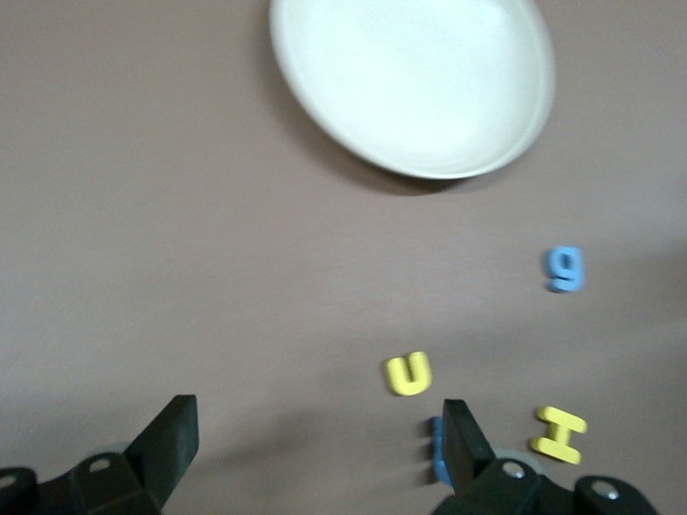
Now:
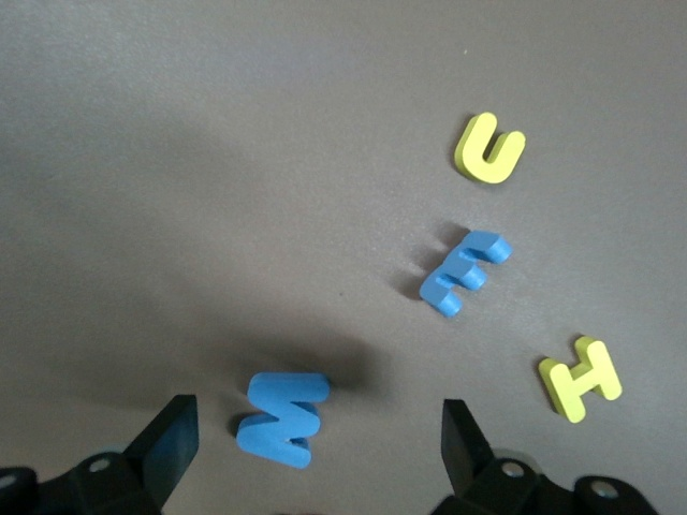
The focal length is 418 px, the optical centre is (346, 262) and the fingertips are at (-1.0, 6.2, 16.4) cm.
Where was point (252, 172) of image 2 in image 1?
out of view
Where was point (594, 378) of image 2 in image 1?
[564, 430]
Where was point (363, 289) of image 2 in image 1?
out of view
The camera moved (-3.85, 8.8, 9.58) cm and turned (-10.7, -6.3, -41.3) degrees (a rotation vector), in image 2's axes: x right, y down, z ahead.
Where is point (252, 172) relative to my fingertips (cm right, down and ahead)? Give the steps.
Same point in image 1: out of view, so can't triangulate
Depth: about 15.6 cm
Right of the camera = (x - centre x) * depth / focal length = (252 - 346) * 15.6 / 418 = -3.5 cm
Down from the camera = (y - centre y) * depth / focal length = (172 - 262) * 15.6 / 418 = -3.4 cm
Offset = (right, down, depth) - fingertips = (-3.5, -3.4, 15.6) - (-1.0, 6.2, 16.4) = (-2.5, -9.6, -0.8) cm
Would the fingertips close on that exact spot? no
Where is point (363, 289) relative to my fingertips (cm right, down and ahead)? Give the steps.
Same point in image 1: out of view, so can't triangulate
Depth: about 17.0 cm
Right of the camera = (x - centre x) * depth / focal length = (363 - 346) * 17.0 / 418 = 0.7 cm
Down from the camera = (y - centre y) * depth / focal length = (289 - 262) * 17.0 / 418 = 1.1 cm
Offset = (right, down, depth) - fingertips = (0.7, 1.1, 17.0) - (-1.0, 6.2, 16.4) = (1.7, -5.1, 0.6) cm
Would the fingertips close on that exact spot? no
